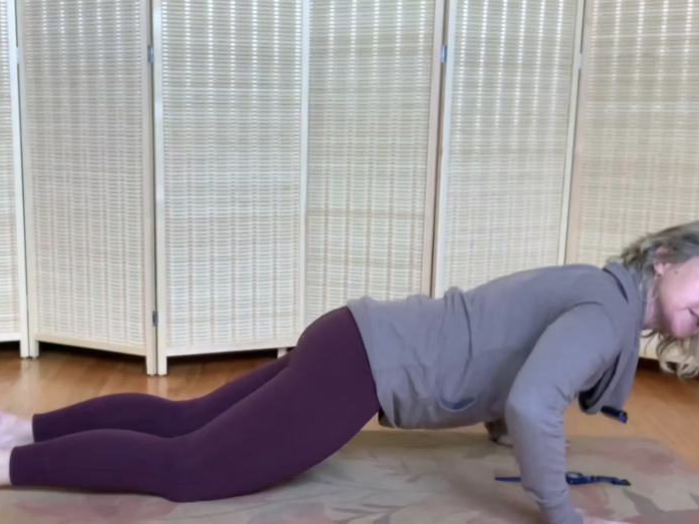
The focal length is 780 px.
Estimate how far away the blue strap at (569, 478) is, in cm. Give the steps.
Edge pixels: (494, 477), (628, 479)
Physical size ≈ 31.2 cm
Apparent size = √((628 − 494)² + (479 − 477)²) = 134 px
Depth = focal length × physical size ÷ apparent size = 780 × 31.2 ÷ 134 = 181.6 cm
